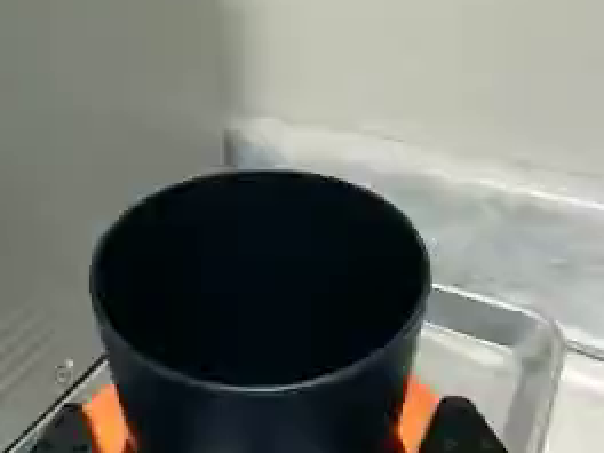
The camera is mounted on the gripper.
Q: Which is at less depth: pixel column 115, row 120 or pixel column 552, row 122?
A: pixel column 115, row 120
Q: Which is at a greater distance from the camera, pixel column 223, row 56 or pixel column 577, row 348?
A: pixel column 223, row 56
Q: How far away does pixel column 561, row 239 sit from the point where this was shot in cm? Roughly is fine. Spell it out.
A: thirty-five centimetres
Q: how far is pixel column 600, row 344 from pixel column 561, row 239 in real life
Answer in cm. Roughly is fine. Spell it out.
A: eight centimetres
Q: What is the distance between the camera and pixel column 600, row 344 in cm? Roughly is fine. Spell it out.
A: thirty-six centimetres
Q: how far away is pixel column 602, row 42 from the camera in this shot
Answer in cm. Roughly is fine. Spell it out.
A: thirty-two centimetres
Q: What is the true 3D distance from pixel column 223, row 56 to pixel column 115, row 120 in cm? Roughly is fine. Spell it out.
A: seventeen centimetres
